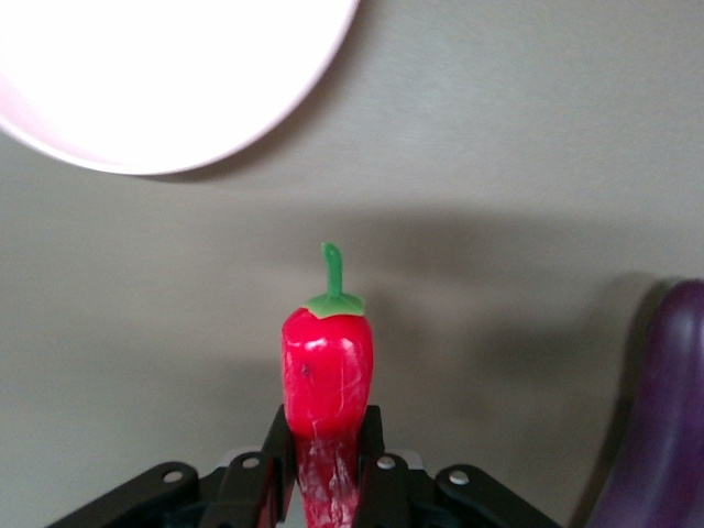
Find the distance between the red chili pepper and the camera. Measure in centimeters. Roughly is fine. Close to 12 centimetres.
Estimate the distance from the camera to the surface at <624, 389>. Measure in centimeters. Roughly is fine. 20 centimetres, roughly.
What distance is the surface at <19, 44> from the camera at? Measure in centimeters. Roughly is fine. Looks like 19 centimetres.
